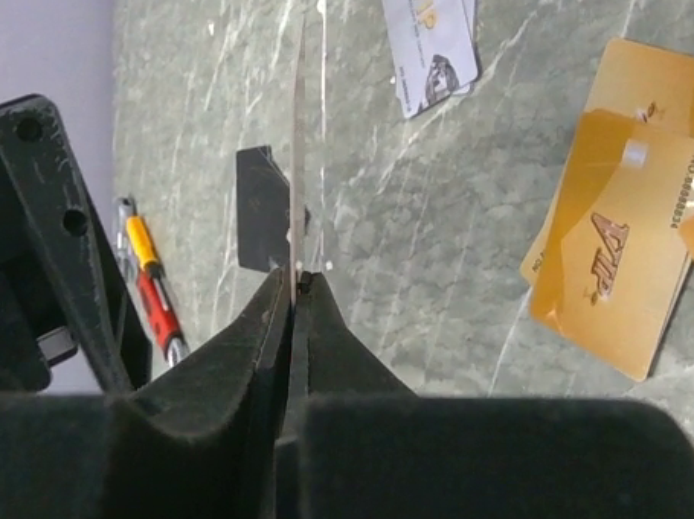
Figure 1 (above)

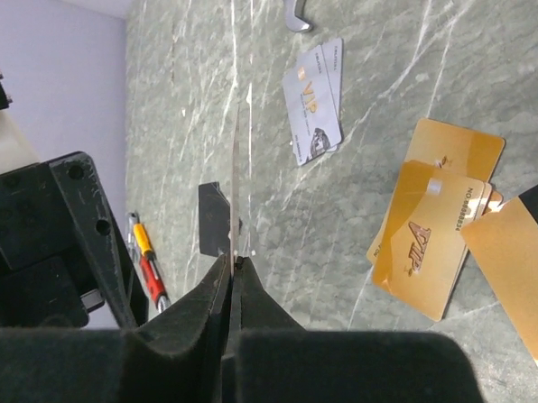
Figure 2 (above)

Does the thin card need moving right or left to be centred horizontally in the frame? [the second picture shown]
left

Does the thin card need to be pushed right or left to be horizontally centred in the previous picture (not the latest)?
left

